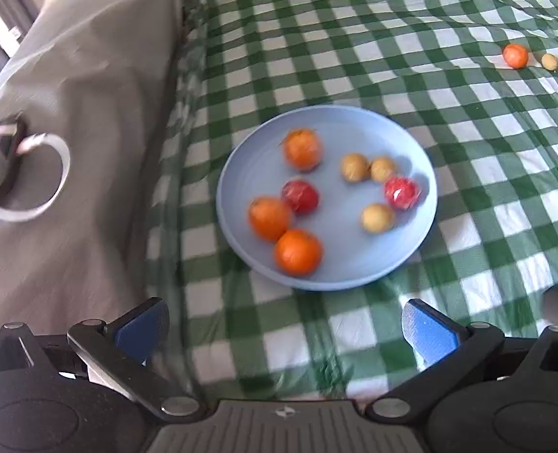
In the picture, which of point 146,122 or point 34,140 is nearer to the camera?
point 34,140

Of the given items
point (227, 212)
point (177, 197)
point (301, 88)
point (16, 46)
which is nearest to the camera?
point (227, 212)

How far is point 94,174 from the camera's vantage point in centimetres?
25.5

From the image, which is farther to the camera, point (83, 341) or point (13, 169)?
point (13, 169)

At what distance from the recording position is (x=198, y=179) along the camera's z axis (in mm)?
370

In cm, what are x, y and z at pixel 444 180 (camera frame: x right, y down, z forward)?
(16.1, -4.4, 32.3)

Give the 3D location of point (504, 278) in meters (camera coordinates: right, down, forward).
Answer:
(0.195, 0.047, 0.267)

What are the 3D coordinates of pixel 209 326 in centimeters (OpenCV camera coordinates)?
(-5.8, 8.3, 28.6)

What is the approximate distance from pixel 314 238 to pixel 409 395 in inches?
8.92

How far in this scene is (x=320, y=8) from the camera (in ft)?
1.632

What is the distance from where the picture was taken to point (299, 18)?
49.4 cm

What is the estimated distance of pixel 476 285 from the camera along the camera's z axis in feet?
0.886

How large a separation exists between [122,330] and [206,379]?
194mm

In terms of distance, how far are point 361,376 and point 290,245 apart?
0.117m

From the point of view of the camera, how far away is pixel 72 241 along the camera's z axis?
21.9 centimetres

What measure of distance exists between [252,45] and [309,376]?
438 millimetres

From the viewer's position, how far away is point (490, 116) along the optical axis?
355 millimetres

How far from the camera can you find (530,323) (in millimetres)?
244

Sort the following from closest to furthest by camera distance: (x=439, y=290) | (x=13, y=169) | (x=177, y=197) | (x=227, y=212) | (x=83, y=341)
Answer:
1. (x=83, y=341)
2. (x=13, y=169)
3. (x=439, y=290)
4. (x=227, y=212)
5. (x=177, y=197)

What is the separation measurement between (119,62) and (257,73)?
188 millimetres

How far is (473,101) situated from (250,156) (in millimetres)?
275

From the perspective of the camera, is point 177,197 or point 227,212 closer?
point 227,212

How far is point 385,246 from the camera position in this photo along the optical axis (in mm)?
293
